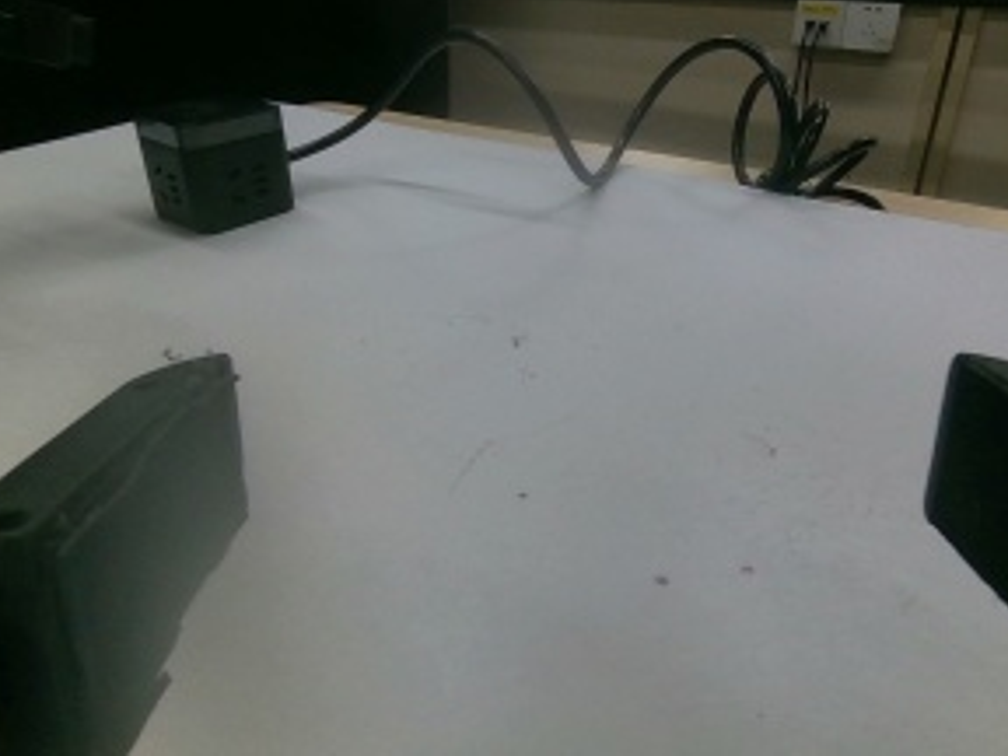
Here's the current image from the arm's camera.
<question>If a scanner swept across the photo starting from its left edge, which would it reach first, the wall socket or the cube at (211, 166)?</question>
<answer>the cube</answer>
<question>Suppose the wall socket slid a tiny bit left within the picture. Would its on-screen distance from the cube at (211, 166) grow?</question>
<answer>no</answer>
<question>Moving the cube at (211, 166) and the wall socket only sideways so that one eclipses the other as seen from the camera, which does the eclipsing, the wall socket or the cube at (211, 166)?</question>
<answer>the cube</answer>
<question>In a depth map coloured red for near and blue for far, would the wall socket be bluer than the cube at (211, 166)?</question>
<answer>yes</answer>
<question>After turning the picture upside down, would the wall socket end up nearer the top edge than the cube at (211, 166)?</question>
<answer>no</answer>
